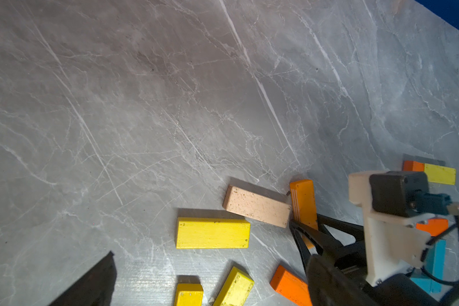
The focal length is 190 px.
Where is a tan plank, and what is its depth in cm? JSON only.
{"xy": [243, 203], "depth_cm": 23.8}
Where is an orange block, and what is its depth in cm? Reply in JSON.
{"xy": [287, 284], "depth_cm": 25.6}
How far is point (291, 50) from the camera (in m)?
0.27
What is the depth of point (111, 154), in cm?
20.7
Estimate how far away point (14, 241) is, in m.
0.18
